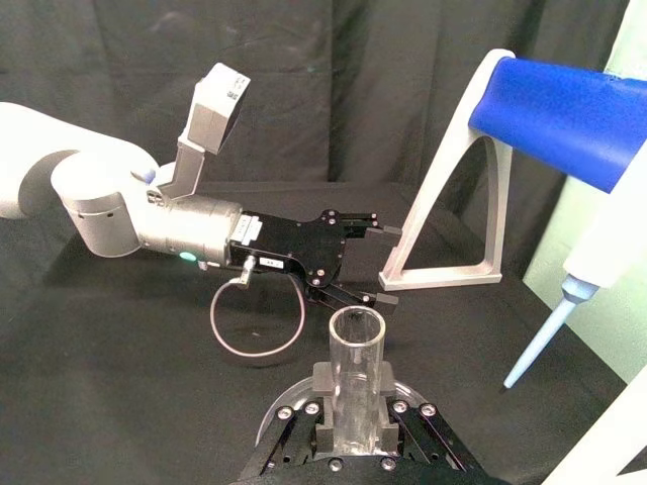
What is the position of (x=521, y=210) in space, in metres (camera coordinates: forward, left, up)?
(0.837, -0.419, 0.069)

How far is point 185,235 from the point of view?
1.095ft

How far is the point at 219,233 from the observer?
1.099ft

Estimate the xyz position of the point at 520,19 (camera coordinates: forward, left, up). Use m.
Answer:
(0.674, -0.337, 0.383)

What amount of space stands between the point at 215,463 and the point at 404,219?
494mm

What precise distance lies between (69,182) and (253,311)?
21.5 cm

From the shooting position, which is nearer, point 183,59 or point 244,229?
point 244,229

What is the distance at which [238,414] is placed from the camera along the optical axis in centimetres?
32.8

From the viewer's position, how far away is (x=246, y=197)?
71.5cm

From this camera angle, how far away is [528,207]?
0.832m

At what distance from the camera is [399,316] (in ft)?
1.509

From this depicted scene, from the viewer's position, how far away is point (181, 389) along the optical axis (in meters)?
0.346

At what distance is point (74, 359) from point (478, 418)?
37.3 cm

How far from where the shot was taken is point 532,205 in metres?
0.828

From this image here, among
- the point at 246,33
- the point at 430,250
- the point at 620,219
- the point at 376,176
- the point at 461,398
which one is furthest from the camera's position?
the point at 376,176

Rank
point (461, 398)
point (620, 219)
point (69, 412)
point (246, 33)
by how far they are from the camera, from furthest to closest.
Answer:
point (246, 33) > point (461, 398) > point (69, 412) > point (620, 219)

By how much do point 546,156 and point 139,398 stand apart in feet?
1.267

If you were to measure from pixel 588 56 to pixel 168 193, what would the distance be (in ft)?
2.504

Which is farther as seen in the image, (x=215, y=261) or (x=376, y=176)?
(x=376, y=176)

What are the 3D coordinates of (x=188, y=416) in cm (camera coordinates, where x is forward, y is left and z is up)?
(32.4, 11.0, -14.2)

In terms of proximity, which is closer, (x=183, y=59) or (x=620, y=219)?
(x=620, y=219)

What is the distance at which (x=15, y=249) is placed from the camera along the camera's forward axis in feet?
2.686

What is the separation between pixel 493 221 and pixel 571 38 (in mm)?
446
